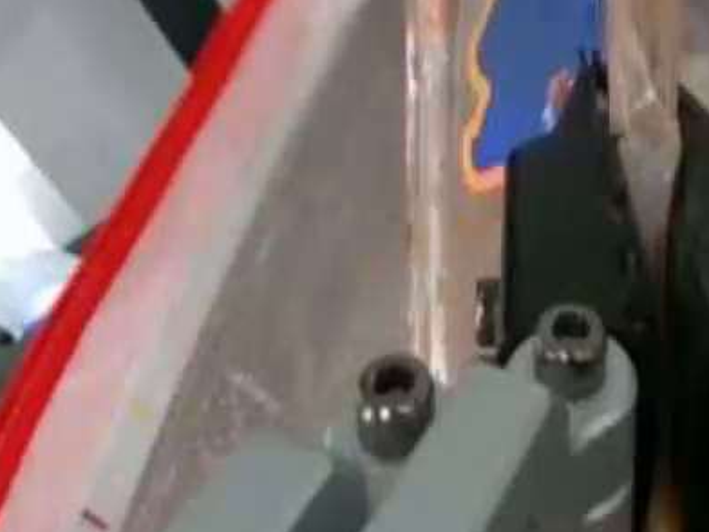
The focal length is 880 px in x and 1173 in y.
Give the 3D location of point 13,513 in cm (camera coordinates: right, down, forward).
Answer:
(-6.4, 3.5, 19.6)

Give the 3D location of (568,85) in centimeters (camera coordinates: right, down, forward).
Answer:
(3.1, -2.0, 12.6)

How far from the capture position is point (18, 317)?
723 millimetres

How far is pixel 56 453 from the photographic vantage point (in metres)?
0.20

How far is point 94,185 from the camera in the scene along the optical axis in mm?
836

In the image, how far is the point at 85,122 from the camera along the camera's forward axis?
84.1cm

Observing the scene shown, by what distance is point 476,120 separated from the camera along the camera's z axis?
0.475ft

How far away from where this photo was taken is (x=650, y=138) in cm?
11.0

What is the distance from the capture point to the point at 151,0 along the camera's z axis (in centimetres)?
80.9

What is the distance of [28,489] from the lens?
19.6 centimetres

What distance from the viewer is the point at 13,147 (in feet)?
2.56
